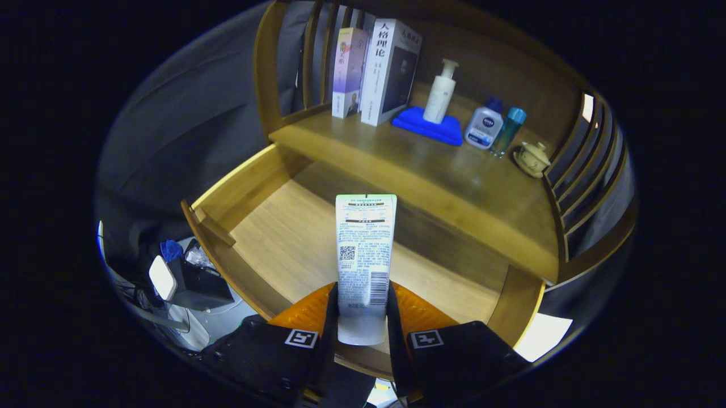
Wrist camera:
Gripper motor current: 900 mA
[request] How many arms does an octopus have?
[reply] An octopus has eight arms.
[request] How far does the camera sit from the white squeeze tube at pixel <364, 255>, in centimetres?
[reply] Approximately 11.8 cm.
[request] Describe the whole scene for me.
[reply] A gripper with orange and black fingers holds a pale printed package above an open, empty-looking wooden drawer. On the wooden surface behind it are two books, a white pump bottle on a folded blue cloth, two other bottles and a small lidded cup. A pale bin with some items in it is off to the left.
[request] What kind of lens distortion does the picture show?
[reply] Strong fisheye curvature with black edges
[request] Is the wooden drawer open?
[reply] Yes, the drawer is pulled open.
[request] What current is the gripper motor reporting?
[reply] The gripper motor is reporting 900 mA.
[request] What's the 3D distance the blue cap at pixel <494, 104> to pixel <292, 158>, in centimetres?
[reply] Approximately 40.6 cm.
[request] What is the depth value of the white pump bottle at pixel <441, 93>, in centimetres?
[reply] Approximately 26.5 cm.
